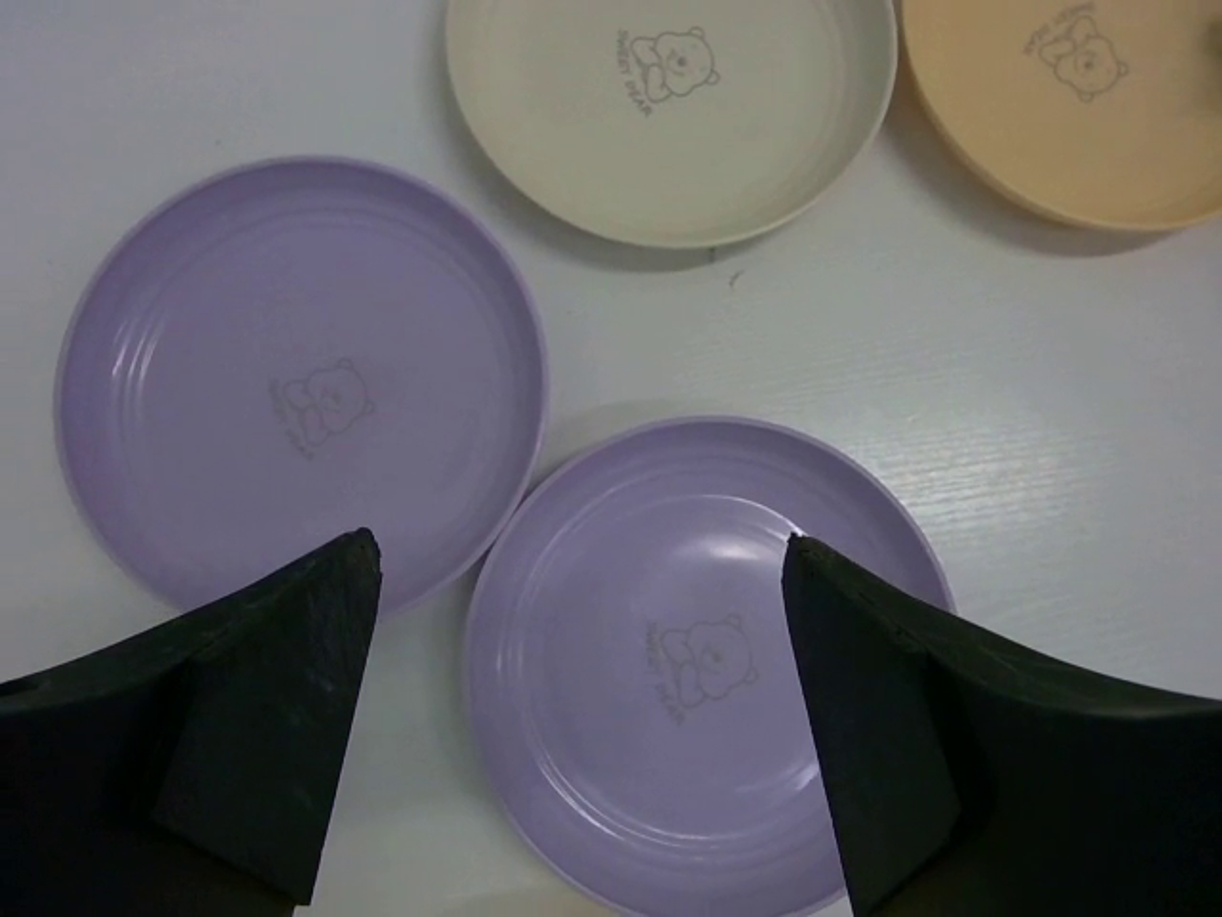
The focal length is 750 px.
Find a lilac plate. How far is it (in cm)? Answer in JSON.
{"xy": [302, 358], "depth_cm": 32.3}
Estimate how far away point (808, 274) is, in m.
0.34
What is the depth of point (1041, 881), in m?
0.07
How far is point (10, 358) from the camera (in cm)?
32.3
